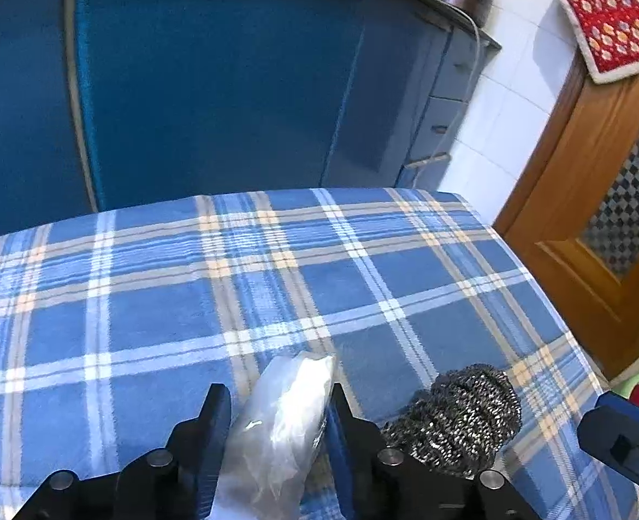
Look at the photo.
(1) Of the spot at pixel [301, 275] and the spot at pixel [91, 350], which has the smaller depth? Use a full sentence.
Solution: Comparing how far the spot at pixel [301, 275] and the spot at pixel [91, 350] are from the camera, the nearer is the spot at pixel [91, 350].
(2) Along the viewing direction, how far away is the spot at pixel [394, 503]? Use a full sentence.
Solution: In camera coordinates, the spot at pixel [394, 503] has a depth of 5.9 centimetres.
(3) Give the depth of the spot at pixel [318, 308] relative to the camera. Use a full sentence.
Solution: The spot at pixel [318, 308] lies at roughly 17.2 centimetres from the camera.
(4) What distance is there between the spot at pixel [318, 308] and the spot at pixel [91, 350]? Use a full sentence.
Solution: A string stretched from the spot at pixel [318, 308] to the spot at pixel [91, 350] would measure 11.4 centimetres.
